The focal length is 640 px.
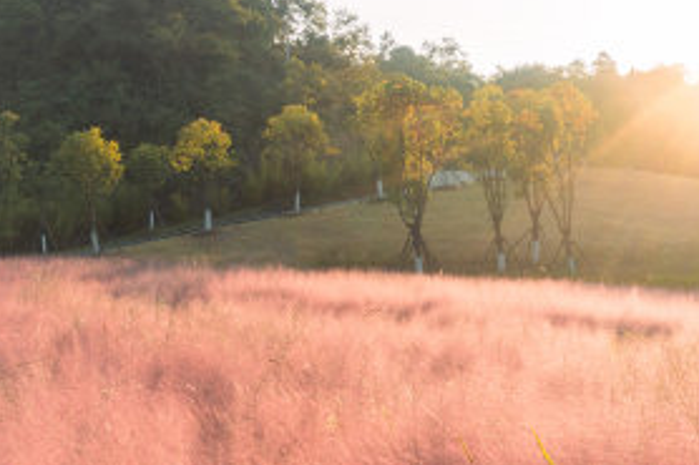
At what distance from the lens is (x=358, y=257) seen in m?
30.6

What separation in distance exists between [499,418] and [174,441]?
5.54 ft

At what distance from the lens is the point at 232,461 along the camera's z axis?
357 centimetres

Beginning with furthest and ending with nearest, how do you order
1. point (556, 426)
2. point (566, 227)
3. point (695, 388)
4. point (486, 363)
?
point (566, 227) → point (486, 363) → point (695, 388) → point (556, 426)

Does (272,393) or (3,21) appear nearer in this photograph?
(272,393)

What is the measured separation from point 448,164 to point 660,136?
4475cm

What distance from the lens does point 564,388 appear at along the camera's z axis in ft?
15.1

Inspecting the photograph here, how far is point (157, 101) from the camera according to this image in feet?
162

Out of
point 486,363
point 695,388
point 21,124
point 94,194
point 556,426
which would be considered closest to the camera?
point 556,426

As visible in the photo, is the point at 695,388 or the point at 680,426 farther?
the point at 695,388

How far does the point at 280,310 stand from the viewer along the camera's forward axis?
8.53 metres

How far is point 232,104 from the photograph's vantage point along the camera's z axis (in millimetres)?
49334

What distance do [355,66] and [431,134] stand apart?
98.6ft

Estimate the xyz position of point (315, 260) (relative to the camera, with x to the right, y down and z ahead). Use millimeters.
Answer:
(-1235, 1090, 30242)

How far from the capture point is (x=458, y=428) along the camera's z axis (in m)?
3.52

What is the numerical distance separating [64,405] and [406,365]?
2.38 metres

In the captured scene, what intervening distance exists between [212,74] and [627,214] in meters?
32.0

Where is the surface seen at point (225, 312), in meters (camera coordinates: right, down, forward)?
(-1.32, 0.86, 7.97)

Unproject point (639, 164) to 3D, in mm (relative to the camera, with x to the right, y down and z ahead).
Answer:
(29484, -6765, 59894)

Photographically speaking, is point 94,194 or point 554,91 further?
point 94,194

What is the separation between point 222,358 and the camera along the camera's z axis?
559 cm

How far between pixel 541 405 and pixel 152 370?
10.3ft

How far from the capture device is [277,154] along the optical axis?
42.5 m
